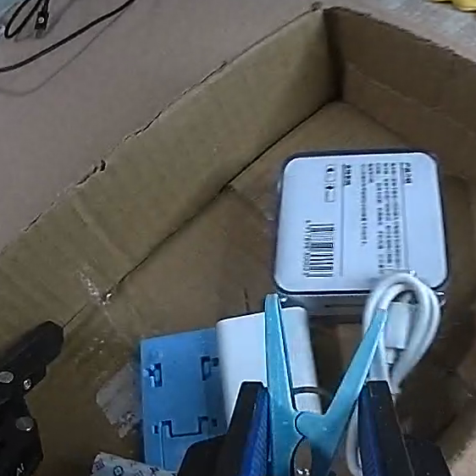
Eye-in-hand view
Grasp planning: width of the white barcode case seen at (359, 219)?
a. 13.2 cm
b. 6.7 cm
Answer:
b.
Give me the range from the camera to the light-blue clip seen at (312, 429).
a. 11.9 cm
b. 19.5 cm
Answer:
a.
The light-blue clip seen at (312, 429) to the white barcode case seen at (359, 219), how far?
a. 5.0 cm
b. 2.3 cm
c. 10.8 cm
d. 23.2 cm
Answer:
c.
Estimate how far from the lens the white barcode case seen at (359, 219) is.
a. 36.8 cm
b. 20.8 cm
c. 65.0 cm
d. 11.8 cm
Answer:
b.
